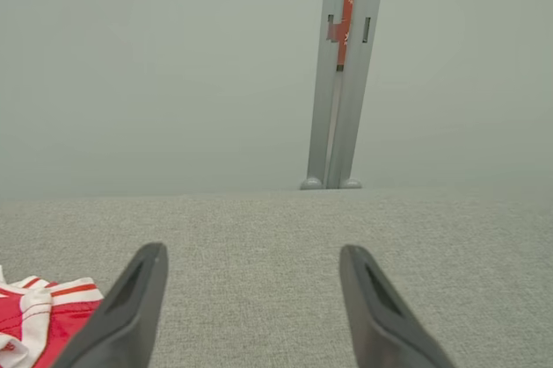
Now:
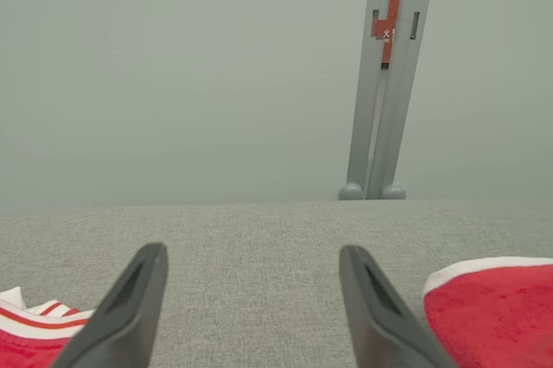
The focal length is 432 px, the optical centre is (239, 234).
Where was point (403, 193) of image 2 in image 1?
[360, 186]
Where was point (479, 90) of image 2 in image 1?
[426, 91]
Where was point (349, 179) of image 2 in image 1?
[309, 174]
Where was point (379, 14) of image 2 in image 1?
[334, 19]
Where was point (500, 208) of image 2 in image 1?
[439, 195]
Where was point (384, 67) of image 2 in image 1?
[339, 69]
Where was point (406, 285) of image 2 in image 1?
hidden
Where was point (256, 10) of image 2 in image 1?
[219, 13]
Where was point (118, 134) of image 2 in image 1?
[86, 130]
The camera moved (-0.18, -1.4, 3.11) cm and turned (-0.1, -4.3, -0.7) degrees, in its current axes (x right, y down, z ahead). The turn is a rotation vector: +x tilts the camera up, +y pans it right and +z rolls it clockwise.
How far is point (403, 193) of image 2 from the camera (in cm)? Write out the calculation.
Same point in image 1: (360, 186)
Lens distortion: small
With the camera's turn undone = (360, 186) rotated by (0.1, 4.3, 0.7) degrees = (396, 186)
Parallax in x = 396 - 403 = -7 px, too small to triangulate
Depth by eye ≈ 72.4 cm
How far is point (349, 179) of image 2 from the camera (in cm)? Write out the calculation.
Same point in image 1: (309, 174)
Lens distortion: small
With the camera's turn undone = (309, 174) rotated by (0.1, 4.3, 0.7) degrees = (344, 173)
Parallax in y = 173 - 179 = -6 px, too small to triangulate
Depth by eye ≈ 72.0 cm
